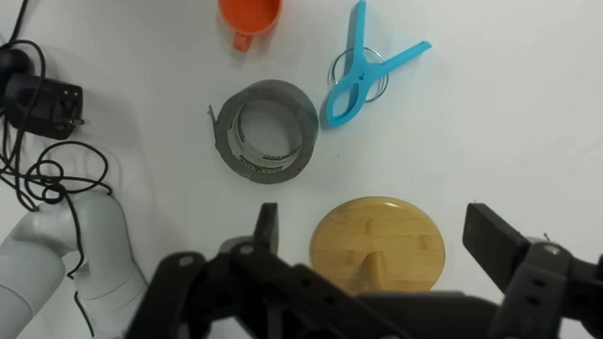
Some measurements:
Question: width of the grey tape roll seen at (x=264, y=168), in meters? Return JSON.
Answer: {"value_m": 0.100}

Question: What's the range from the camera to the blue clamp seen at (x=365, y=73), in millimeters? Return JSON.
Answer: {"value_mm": 334}

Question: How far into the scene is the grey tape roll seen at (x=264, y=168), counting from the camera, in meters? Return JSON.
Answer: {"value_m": 0.372}

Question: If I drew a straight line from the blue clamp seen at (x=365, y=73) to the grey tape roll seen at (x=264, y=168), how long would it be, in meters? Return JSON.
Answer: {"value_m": 0.142}

